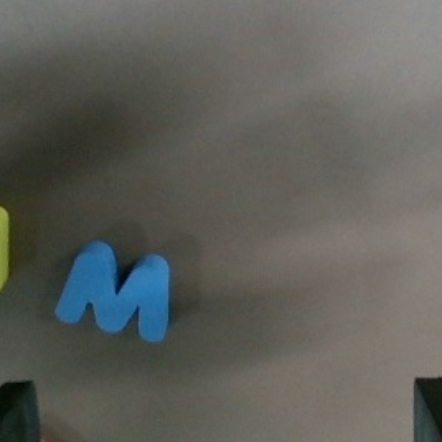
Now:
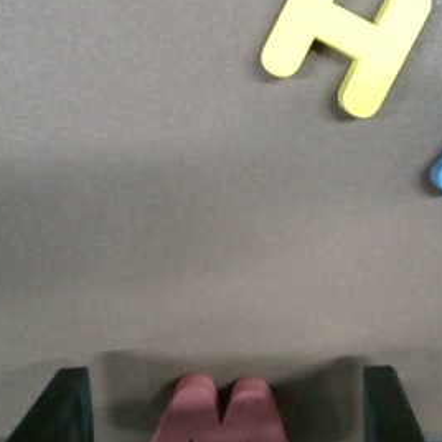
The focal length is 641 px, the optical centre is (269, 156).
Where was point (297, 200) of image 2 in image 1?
out of view
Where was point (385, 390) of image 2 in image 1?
on the gripper
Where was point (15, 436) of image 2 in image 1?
on the gripper
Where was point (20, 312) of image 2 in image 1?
out of view
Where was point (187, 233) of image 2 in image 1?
out of view
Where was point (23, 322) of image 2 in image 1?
out of view
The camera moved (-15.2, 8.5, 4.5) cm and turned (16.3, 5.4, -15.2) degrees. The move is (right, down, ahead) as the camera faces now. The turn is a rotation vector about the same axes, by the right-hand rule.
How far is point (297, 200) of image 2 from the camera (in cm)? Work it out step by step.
In image 1: out of view, so can't triangulate
Depth ≈ 15.5 cm
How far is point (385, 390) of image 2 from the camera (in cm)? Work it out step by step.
In image 1: it moves with the camera, so can't triangulate
Depth ≈ 13.9 cm
